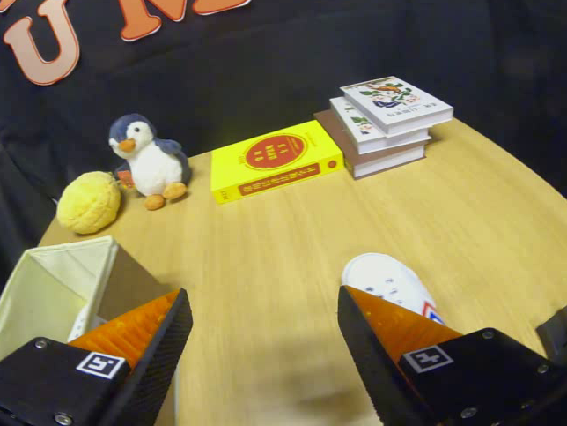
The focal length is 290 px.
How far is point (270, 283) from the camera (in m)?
0.37
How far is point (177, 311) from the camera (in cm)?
11.8
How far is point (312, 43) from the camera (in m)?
0.69
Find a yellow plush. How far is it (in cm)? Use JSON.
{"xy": [84, 212], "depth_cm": 53.7}
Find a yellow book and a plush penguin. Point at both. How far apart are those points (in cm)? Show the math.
Yellow book: at (291, 154), depth ≈ 57.6 cm
Plush penguin: at (155, 157), depth ≈ 57.8 cm
Difference in the image plane ≈ 28.4 cm
Depth difference = 57.8 - 57.6 = 0.2 cm
Distance = √(difference in the image plane² + depth difference²) = √(28.4² + 0.2²) = 28.4 cm
